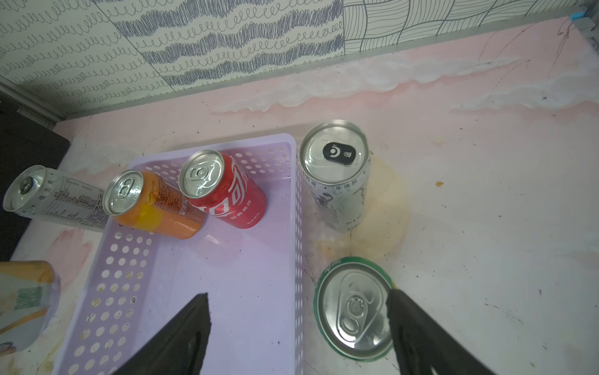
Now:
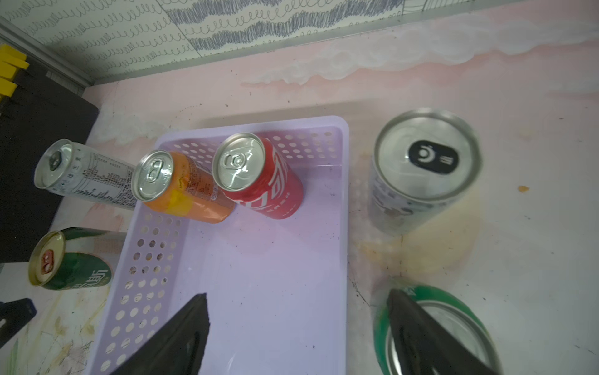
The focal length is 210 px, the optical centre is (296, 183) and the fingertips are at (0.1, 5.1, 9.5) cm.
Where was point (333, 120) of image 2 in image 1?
[284, 137]
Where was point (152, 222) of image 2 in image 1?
[121, 239]
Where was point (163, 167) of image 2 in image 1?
[134, 184]
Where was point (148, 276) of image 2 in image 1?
[117, 294]
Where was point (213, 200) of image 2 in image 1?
[182, 214]
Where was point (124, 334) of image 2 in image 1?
[89, 355]
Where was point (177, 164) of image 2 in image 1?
[147, 181]
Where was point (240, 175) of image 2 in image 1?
[203, 184]
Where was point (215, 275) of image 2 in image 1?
[185, 289]
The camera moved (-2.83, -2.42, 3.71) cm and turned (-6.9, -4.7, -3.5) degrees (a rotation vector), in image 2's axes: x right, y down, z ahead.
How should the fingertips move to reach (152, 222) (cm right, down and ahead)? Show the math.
In image 1: (121, 239)
Lens distortion: small
Corrected for the turn = (121, 239) rotated by (6.9, 4.7, 3.5) degrees = (149, 201)
Disparity in y = 201 − 222 = -21 px
Pixels from centre = 201 − 183 = 18 px
Depth = (focal length × move down − pixels from centre × move ahead) / disparity = (210 × (-2.42) − 18 × 3.71) / (-21) = (-508.2 − 66.78) / (-21) = -574.98 / (-21) = 27.4 cm
Right of the camera ≈ -18.9 cm
Down from the camera ≈ 4.7 cm
From the fingertips = (right, down, depth) − fingertips = (-18.9, 4.7, 27.4) − (0.1, 5.1, 9.5) = (-19.0, -0.4, 17.9) cm
Would closing now pinch that exact spot? no
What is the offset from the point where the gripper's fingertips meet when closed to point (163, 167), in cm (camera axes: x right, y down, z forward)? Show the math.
In image 1: (134, 184)
Lens distortion: small
Corrected for the turn = (134, 184) rotated by (6.9, 4.7, 3.5) degrees = (160, 150)
Disparity in y = 150 − 167 = -17 px
Pixels from centre = 150 − 183 = -33 px
Depth = (focal length × move down − pixels from centre × move ahead) / disparity = (210 × (-2.42) − (-33) × 3.71) / (-17) = (-508.2 − (-122.43)) / (-17) = -385.77 / (-17) = 22.7 cm
Right of the camera = (x − centre x) × depth / focal length = (163 − 296) × 22.7 / 210 = -14.4 cm
Down from the camera = (y − centre y) × depth / focal length = (167 − 183) × 22.7 / 210 = -1.7 cm
From the fingertips = (right, down, depth) − fingertips = (-14.4, -1.7, 22.7) − (0.1, 5.1, 9.5) = (-14.5, -6.8, 13.2) cm
Would closing now pinch that exact spot? no
